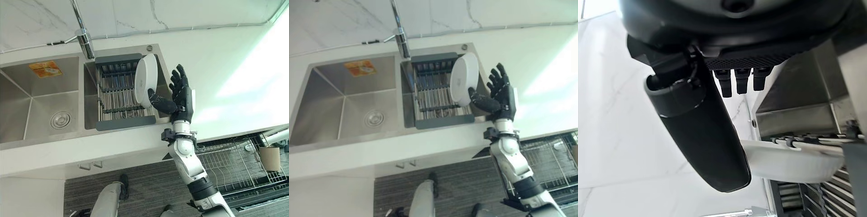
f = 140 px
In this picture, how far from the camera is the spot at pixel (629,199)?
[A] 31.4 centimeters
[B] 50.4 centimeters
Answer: [B]
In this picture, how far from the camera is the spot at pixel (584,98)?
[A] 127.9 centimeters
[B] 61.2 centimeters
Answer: [B]
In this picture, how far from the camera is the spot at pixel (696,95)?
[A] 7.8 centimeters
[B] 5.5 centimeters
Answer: [B]
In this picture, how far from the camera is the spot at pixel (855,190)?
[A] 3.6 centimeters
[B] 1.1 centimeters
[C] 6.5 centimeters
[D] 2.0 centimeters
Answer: [C]
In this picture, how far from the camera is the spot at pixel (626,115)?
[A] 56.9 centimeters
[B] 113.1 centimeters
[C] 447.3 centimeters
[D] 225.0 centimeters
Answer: [A]
